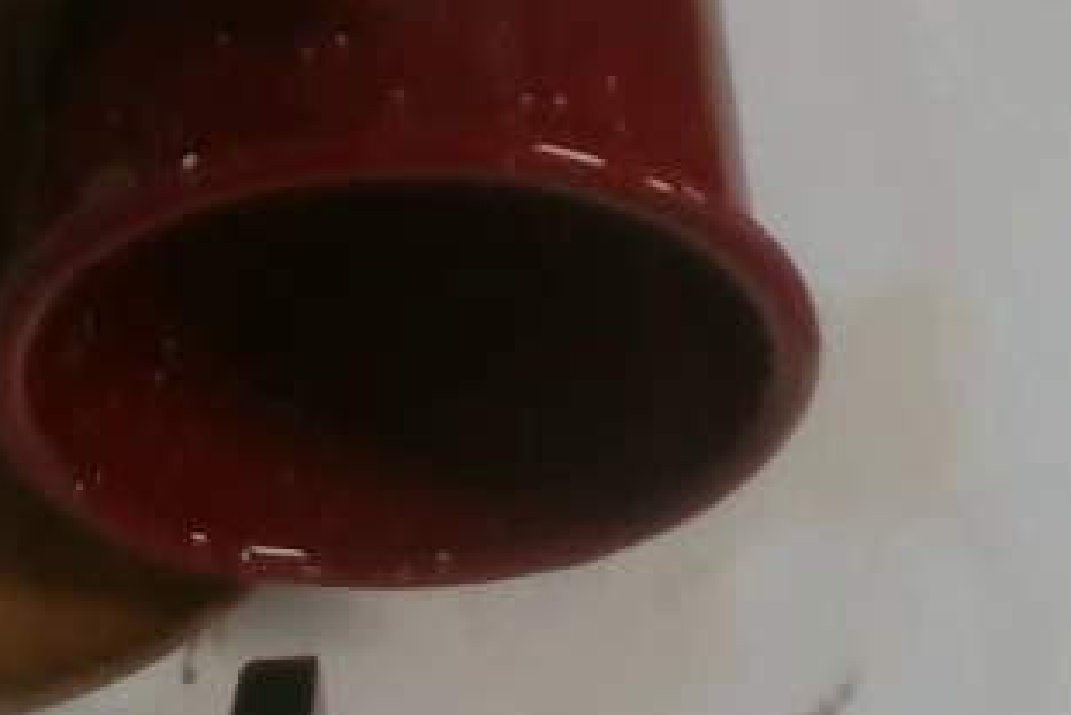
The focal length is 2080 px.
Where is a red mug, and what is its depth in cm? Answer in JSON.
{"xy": [399, 284], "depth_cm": 30.4}
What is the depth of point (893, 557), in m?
0.364
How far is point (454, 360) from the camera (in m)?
0.295
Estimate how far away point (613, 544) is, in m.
0.274
